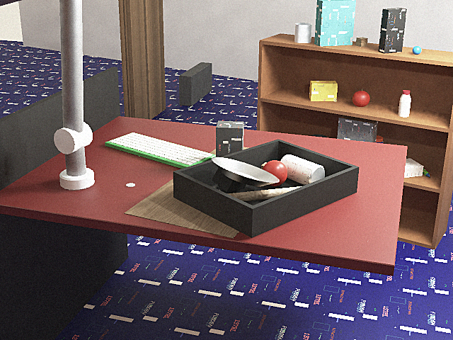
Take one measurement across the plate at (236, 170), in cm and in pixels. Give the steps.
Actual span: about 16.3 cm
Edges: (214, 163), (274, 183)
Span in the image = sqrt((274 - 214)^2 + (183 - 163)^2) = 63 px
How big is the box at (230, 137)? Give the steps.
Actual span: about 9.4 cm
Edges: (230, 121), (230, 153)
Span in the image = 153 - 121 = 32 px
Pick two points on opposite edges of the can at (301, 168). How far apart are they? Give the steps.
Actual span: about 6.2 cm
Edges: (297, 181), (305, 160)
Span in the image = sqrt((305 - 297)^2 + (181 - 160)^2) = 22 px
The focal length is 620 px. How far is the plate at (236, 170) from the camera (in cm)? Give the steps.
Distance from the camera = focal length * actual span / span in the image = 620 * 16.3 / 63 = 160.4 cm
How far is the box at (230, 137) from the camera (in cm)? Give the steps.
Distance from the camera = focal length * actual span / span in the image = 620 * 9.4 / 32 = 182.1 cm
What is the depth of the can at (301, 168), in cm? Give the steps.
Distance from the camera = focal length * actual span / span in the image = 620 * 6.2 / 22 = 174.7 cm
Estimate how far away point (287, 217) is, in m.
1.53
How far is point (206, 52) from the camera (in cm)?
558.3
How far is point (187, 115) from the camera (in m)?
4.44
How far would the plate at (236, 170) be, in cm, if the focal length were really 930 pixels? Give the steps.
Distance from the camera = focal length * actual span / span in the image = 930 * 16.3 / 63 = 240.6 cm
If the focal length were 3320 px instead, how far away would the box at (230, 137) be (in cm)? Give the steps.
Distance from the camera = focal length * actual span / span in the image = 3320 * 9.4 / 32 = 975.2 cm
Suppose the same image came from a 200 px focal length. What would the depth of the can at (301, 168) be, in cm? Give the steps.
Distance from the camera = focal length * actual span / span in the image = 200 * 6.2 / 22 = 56.4 cm
